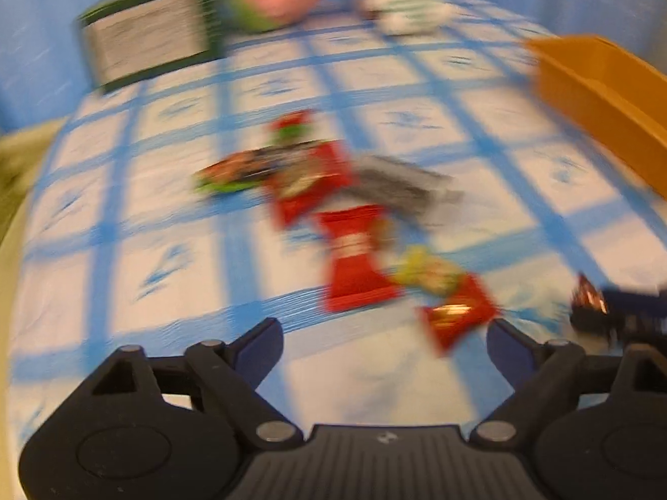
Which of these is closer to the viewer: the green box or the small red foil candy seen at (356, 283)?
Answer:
The small red foil candy
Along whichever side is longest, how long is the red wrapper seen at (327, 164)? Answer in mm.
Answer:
64mm
